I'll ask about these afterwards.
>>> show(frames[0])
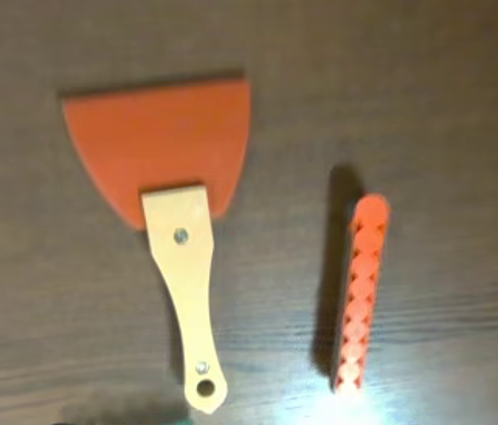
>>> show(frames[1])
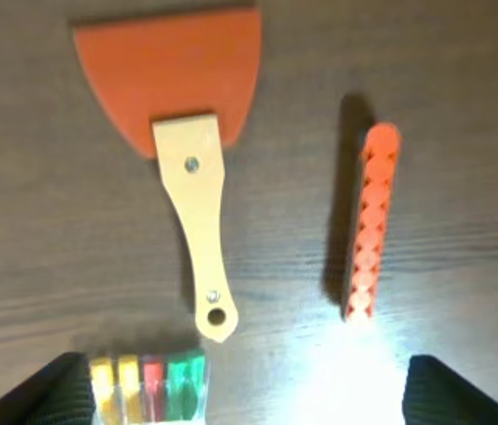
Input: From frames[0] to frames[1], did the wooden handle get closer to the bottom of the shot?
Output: No.
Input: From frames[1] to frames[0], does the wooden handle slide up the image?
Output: No.
